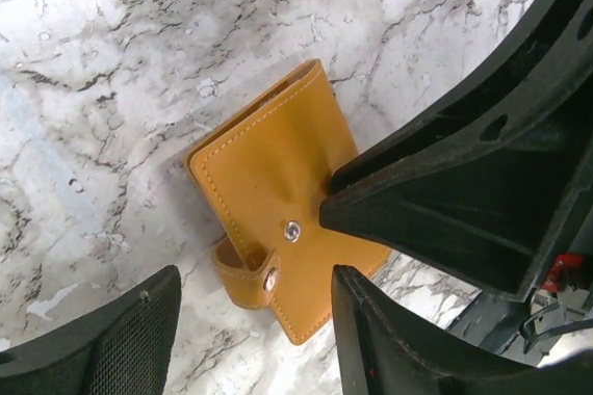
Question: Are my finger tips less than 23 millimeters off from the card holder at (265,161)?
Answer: nope

